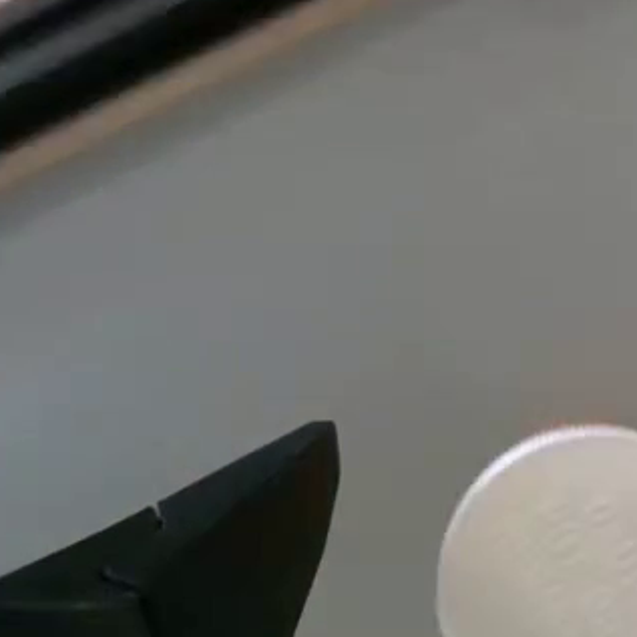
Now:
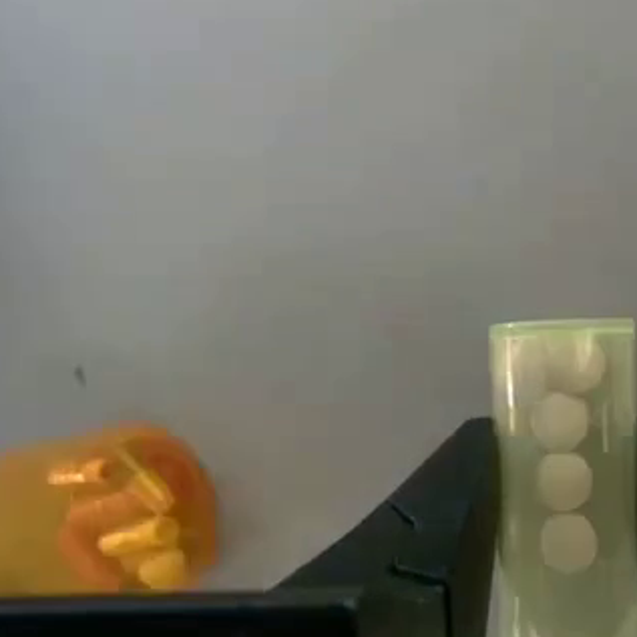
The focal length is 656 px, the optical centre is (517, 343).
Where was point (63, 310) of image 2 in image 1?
out of view
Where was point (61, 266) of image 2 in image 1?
out of view
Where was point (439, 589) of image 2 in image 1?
on the gripper
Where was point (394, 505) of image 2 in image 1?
on the gripper
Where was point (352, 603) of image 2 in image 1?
on the gripper
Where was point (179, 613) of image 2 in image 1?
on the gripper
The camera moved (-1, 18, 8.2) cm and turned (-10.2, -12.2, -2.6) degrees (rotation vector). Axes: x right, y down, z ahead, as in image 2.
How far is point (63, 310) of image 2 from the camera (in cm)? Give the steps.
Same point in image 1: out of view, so can't triangulate
Estimated depth ≈ 15.5 cm
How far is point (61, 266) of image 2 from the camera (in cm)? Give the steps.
Same point in image 1: out of view, so can't triangulate
Estimated depth ≈ 15.3 cm
